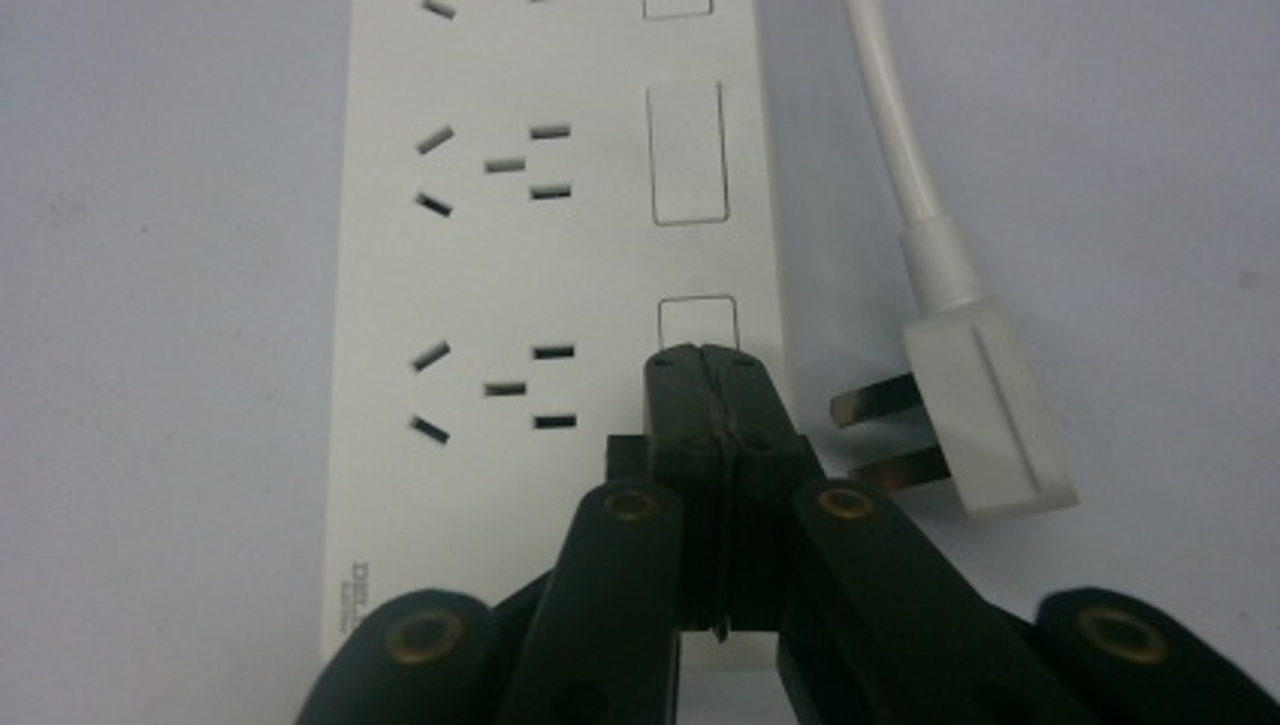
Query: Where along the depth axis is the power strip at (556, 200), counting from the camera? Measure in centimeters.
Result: about 12.4 cm
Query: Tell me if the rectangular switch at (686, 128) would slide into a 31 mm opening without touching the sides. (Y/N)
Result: Y
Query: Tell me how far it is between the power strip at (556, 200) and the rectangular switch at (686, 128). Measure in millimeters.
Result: about 28 mm
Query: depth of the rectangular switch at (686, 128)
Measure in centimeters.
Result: about 12.4 cm
